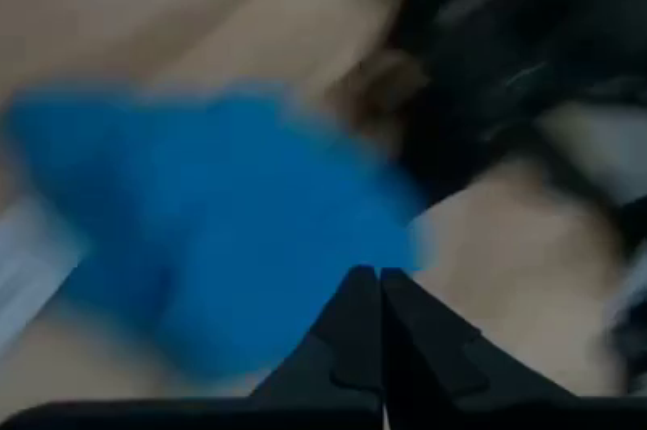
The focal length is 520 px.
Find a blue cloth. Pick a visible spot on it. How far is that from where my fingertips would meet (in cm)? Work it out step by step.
Where the fingertips would meet: pixel (388, 292), depth: about 11.0 cm
Blue cloth: pixel (229, 203), depth: about 25.7 cm
Ahead = object depth - fingertip depth = 25.7 - 11.0 = 14.7 cm
Right of the fingertips: about -6.4 cm
Down from the fingertips: about -1.8 cm
Distance = sqrt(ahead^2 + right^2 + down^2) = sqrt(14.7^2 + (-6.4)^2 + (-1.8)^2) = 16.1 cm
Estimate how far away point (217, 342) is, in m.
0.239
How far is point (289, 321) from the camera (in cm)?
25.6
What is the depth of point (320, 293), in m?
0.265
